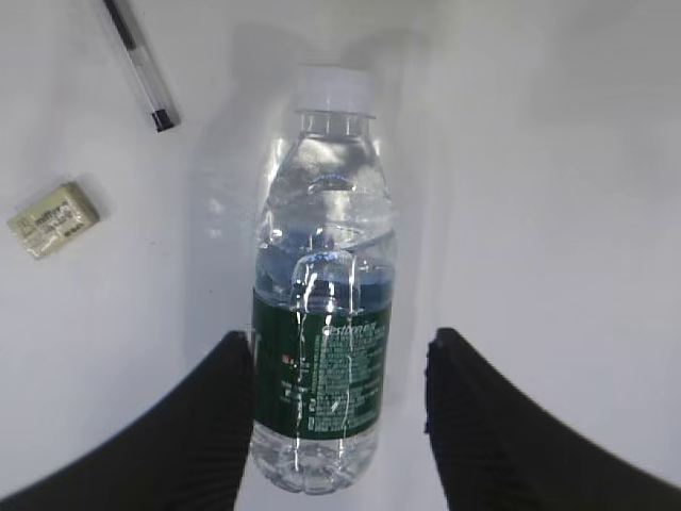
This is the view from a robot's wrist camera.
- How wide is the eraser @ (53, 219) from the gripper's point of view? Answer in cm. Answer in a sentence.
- The breadth of the eraser @ (53, 219) is about 2.2 centimetres.
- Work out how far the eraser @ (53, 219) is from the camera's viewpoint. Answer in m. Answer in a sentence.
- The eraser @ (53, 219) lies at roughly 0.237 metres from the camera.
